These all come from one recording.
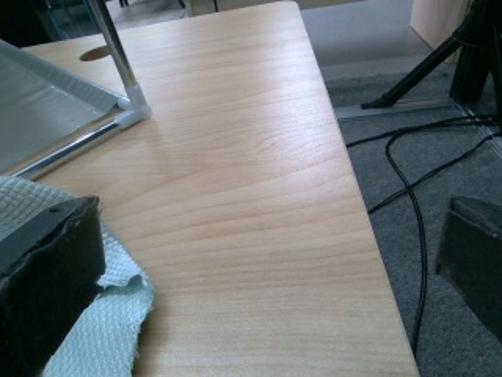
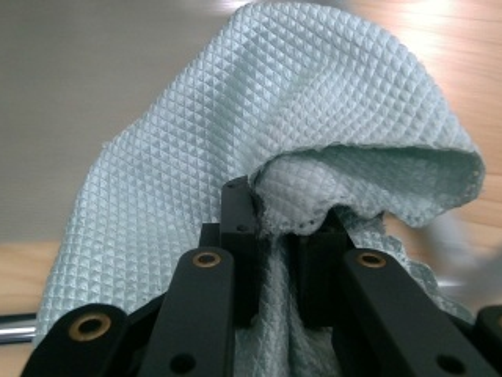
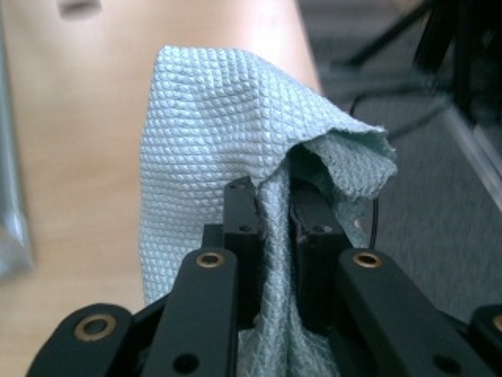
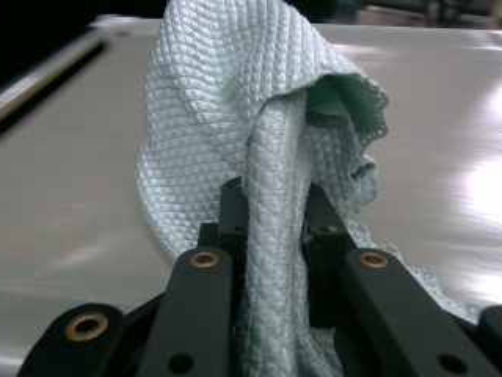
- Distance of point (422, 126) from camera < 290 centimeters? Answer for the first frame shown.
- yes
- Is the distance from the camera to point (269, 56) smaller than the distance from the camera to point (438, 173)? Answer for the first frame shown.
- yes
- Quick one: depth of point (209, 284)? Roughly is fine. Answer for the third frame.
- about 6 centimeters
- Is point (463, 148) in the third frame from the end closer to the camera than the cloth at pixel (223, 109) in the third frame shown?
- yes
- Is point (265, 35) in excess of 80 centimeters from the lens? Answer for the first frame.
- no
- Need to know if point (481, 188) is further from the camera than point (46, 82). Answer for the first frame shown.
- yes
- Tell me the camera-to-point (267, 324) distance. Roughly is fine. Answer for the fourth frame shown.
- about 7 centimeters
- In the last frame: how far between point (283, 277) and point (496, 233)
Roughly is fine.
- about 27 centimeters
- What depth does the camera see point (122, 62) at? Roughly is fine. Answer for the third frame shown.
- about 31 centimeters
